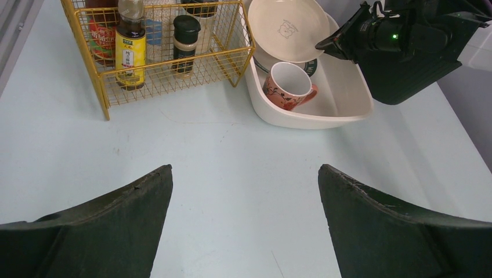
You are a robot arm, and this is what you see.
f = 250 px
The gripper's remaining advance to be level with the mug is 25 cm.
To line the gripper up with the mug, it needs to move 7 cm right.
